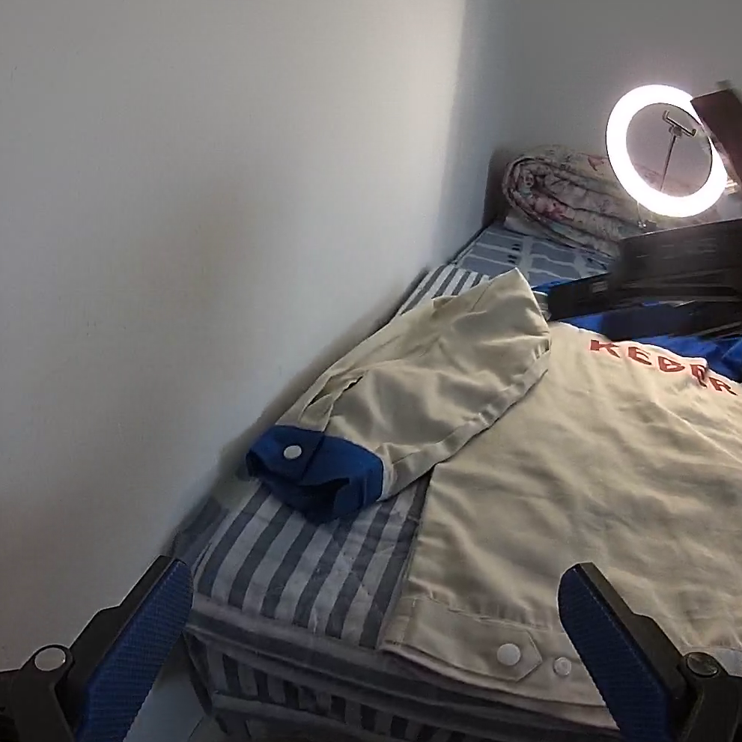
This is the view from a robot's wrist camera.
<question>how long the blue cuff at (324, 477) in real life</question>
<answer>Around 11.4 centimetres</answer>
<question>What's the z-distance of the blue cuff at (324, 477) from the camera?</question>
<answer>Around 34.7 centimetres</answer>
